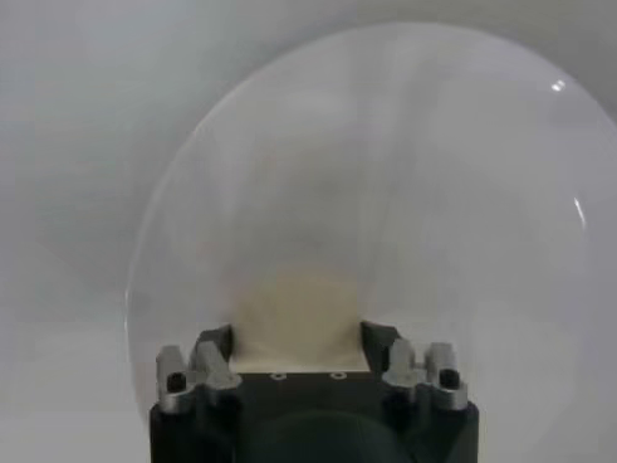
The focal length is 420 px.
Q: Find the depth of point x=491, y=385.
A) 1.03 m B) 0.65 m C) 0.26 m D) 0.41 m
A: C)
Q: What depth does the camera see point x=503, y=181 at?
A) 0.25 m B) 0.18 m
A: A)
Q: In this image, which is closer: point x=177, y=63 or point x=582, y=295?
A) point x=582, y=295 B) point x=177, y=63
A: B)
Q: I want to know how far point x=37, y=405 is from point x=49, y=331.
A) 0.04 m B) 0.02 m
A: A)
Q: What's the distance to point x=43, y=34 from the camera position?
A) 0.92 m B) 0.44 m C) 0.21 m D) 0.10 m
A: C)
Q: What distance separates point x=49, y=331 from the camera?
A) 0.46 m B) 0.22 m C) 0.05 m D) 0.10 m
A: B)
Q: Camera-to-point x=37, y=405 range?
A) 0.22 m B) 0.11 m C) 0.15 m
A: A)
